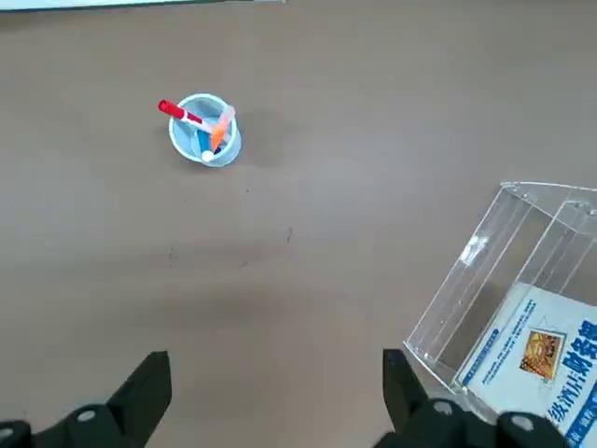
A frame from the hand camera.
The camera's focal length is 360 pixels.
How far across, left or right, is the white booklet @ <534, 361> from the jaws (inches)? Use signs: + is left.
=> -11.7
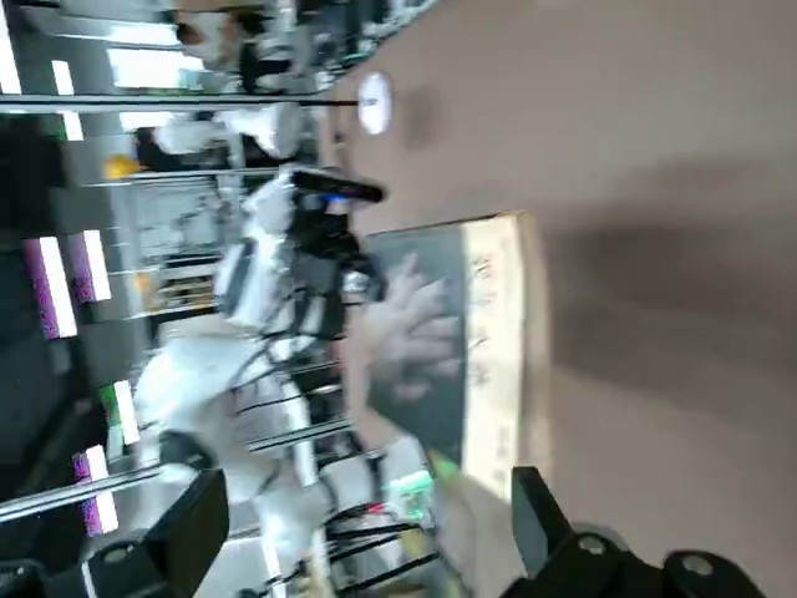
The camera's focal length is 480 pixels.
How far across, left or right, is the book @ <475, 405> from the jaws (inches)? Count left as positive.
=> -2.1
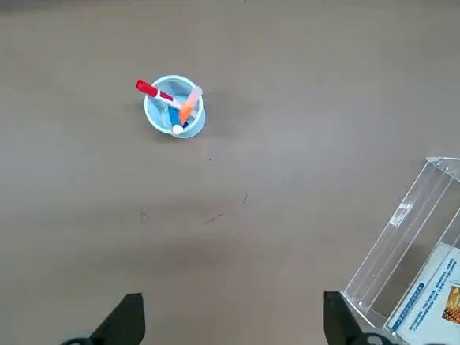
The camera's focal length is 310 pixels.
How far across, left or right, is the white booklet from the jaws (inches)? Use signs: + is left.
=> -11.8
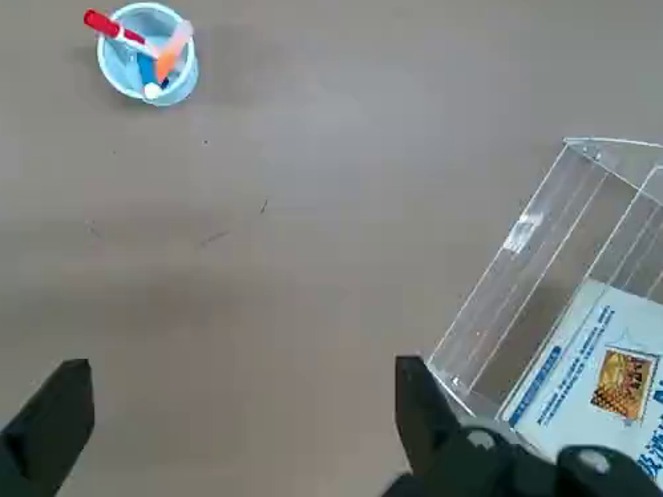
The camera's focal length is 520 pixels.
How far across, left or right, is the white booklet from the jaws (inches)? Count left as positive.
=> -11.9
